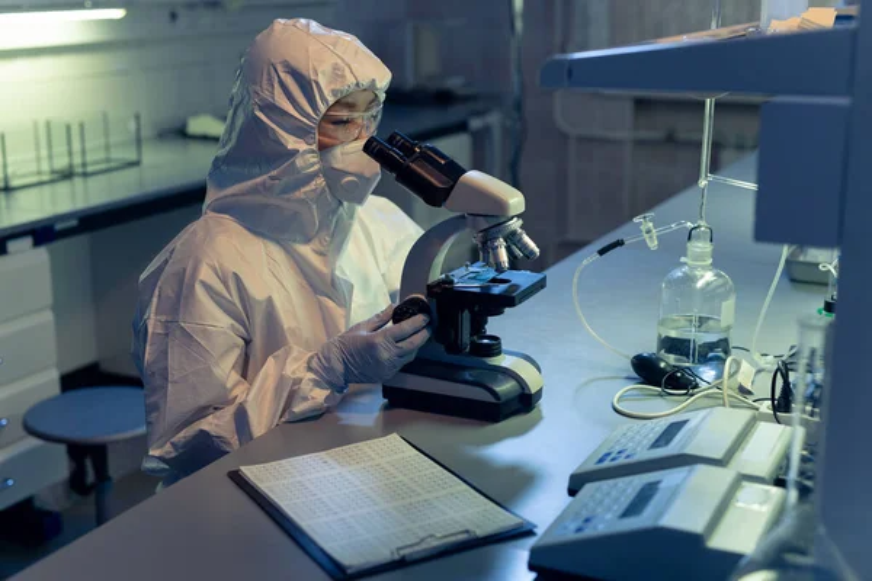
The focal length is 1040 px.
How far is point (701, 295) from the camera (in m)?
1.740
